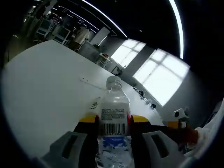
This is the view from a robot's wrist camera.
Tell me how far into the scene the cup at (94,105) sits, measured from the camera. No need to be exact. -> approx. 0.3 meters
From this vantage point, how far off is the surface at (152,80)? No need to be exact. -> approx. 2.5 meters
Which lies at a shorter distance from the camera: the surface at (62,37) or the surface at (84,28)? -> the surface at (62,37)
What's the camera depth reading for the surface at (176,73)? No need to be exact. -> approx. 1.9 meters
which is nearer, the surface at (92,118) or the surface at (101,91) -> the surface at (92,118)
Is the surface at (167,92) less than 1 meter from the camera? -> no
